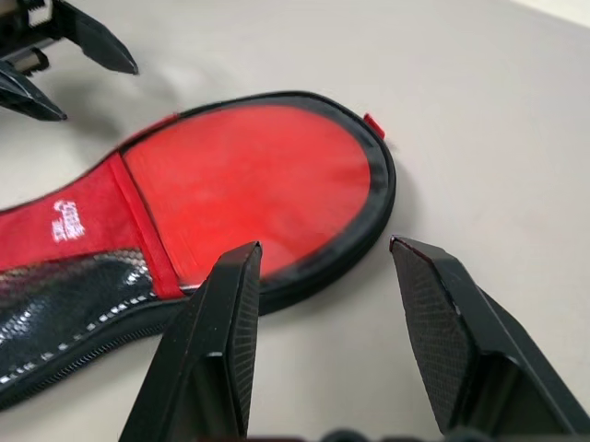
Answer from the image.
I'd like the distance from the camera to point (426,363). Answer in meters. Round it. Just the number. 0.08
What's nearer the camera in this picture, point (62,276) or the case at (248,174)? point (62,276)
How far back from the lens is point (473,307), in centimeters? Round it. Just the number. 7
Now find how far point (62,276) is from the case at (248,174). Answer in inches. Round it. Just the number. 4
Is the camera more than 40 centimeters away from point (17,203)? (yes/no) No.
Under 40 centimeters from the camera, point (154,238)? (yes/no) Yes.
